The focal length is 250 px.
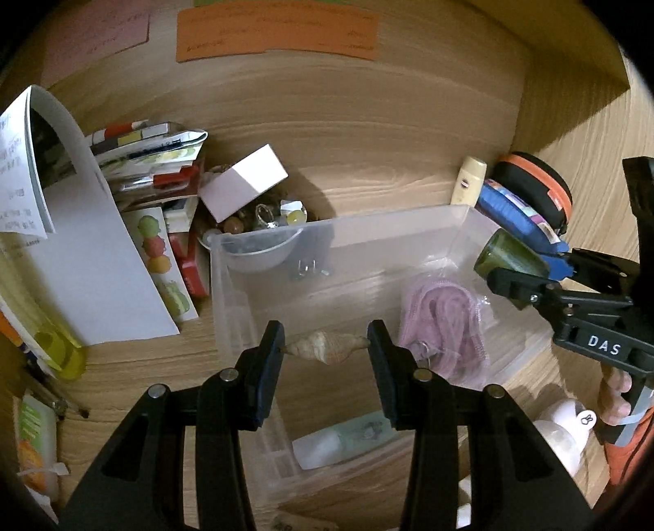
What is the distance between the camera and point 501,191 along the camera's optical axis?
1.005 ft

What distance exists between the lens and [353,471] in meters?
0.120

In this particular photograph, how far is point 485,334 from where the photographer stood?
204 mm

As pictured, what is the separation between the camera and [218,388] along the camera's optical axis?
0.068 m

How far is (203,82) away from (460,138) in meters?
0.353

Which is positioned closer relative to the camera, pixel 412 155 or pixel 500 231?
pixel 500 231

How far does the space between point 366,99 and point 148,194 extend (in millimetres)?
243

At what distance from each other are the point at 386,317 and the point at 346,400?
0.085 m

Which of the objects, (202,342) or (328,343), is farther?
(202,342)

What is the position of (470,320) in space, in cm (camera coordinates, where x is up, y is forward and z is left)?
(-4.7, 18.5, -12.2)

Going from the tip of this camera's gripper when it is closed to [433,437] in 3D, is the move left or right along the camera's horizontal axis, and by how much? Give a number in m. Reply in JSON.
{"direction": "right", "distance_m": 0.028}

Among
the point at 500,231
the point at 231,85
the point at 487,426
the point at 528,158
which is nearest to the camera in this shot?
the point at 487,426

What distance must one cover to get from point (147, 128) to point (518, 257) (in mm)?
301

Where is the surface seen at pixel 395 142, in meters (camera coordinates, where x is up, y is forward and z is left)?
(0.157, 0.287, -0.087)

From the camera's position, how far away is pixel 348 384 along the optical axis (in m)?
0.170

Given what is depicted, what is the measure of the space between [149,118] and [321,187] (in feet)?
0.711

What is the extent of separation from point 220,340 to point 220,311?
0.017 meters

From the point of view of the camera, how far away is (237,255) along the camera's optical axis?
18.2 cm

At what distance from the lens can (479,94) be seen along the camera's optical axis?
26.3 cm

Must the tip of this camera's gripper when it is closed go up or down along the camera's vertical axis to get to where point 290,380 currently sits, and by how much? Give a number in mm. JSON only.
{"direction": "down", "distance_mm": 50}

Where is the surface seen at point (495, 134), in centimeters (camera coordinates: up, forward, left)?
(22.6, 32.0, -29.1)

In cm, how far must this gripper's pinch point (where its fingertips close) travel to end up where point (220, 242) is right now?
9.4

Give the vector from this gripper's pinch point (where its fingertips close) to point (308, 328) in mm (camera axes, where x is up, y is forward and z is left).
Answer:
(-19, 74, 15)

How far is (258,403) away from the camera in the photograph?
0.069 meters

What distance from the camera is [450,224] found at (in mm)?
246

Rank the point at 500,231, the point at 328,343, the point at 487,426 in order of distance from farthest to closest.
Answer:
the point at 500,231, the point at 328,343, the point at 487,426
